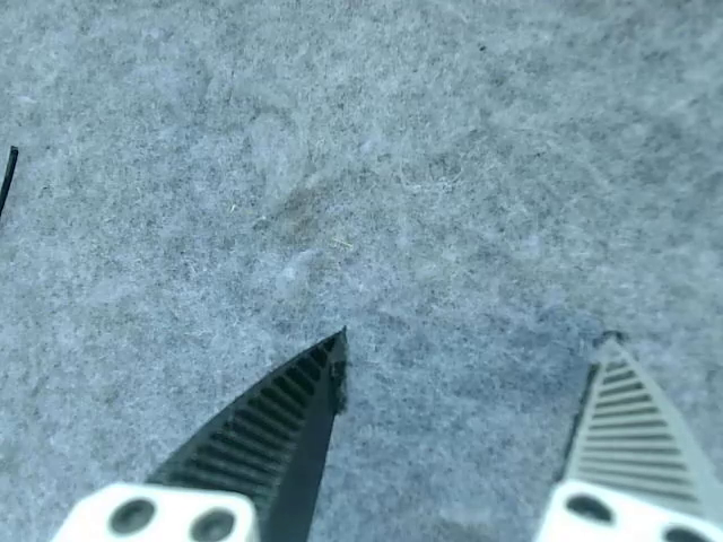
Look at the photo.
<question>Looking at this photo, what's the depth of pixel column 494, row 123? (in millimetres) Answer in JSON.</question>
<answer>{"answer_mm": 132}</answer>
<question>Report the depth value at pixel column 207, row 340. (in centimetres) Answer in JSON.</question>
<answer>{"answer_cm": 15.5}</answer>
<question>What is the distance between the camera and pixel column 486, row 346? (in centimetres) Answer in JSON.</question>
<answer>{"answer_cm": 12.9}</answer>
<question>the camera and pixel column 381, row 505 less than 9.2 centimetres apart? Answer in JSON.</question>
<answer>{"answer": false}</answer>
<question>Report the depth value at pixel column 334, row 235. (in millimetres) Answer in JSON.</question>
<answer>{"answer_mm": 144}</answer>
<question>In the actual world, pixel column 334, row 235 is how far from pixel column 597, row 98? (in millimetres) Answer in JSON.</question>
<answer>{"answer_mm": 75}</answer>
